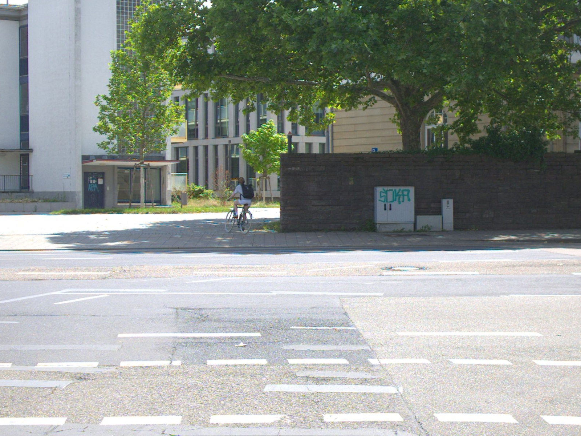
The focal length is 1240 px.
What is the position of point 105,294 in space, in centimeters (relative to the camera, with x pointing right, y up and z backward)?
(-249, -102, -1665)

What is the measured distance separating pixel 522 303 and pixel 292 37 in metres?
21.3

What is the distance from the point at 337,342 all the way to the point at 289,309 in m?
3.15

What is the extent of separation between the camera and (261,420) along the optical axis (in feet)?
26.3

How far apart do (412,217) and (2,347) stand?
86.8 ft

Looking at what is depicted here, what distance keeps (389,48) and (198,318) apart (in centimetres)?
2074

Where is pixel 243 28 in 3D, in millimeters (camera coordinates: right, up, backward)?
(-1328, 5285, -34985)

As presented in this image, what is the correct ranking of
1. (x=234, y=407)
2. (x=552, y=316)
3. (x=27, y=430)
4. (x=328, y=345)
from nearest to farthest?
(x=27, y=430) → (x=234, y=407) → (x=328, y=345) → (x=552, y=316)

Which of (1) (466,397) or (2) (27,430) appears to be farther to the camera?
(1) (466,397)

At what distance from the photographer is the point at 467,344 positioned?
38.8ft

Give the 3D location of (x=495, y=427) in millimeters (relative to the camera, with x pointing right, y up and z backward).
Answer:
(1296, -1314, -7884)

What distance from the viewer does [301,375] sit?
973 cm

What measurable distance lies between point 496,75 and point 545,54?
1.62 metres

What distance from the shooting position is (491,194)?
124 feet

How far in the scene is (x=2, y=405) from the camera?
27.9ft

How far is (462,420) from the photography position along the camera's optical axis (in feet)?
26.6

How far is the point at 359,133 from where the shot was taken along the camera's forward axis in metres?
61.5

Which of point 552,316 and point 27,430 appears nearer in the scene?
point 27,430

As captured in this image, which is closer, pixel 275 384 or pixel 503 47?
pixel 275 384

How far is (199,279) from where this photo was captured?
19.0m

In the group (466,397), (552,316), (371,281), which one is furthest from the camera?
(371,281)

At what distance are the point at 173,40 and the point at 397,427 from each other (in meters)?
32.2

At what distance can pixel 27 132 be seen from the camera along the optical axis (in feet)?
231
